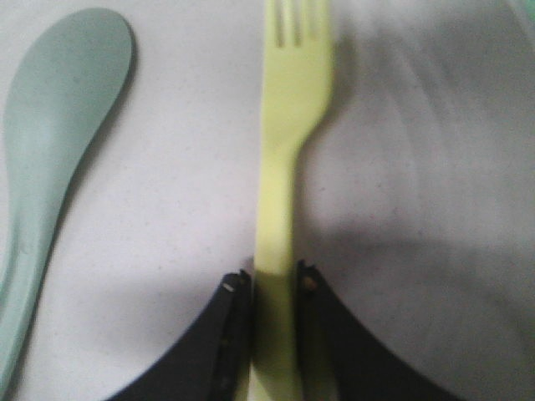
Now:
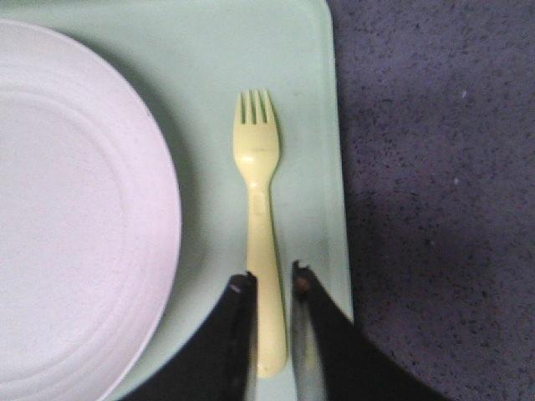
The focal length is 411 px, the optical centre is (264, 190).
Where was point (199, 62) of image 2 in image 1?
out of view
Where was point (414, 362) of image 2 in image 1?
out of view
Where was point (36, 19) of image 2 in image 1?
out of view
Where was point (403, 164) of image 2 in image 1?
out of view
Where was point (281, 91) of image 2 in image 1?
out of view
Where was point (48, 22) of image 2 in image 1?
out of view
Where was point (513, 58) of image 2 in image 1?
out of view
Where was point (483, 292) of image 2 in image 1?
out of view
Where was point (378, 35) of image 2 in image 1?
out of view
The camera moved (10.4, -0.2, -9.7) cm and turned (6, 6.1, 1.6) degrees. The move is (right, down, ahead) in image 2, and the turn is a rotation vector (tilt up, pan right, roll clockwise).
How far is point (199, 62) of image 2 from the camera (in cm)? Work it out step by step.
In image 1: out of view, so can't triangulate
Estimated depth ≈ 23.9 cm
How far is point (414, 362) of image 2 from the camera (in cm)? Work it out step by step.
In image 1: out of view, so can't triangulate
Estimated depth ≈ 21.5 cm
